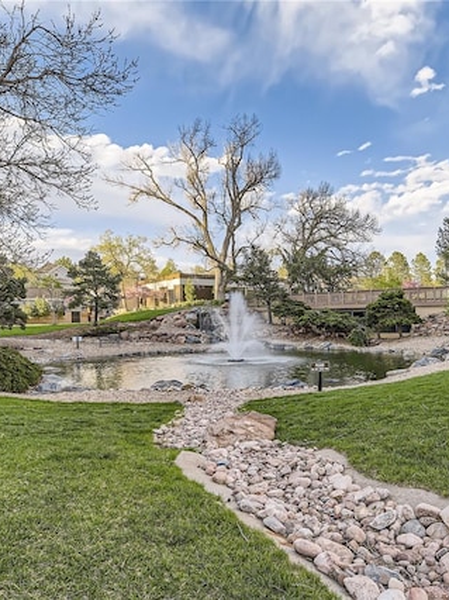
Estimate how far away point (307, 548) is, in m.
2.324
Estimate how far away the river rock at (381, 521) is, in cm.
263.1
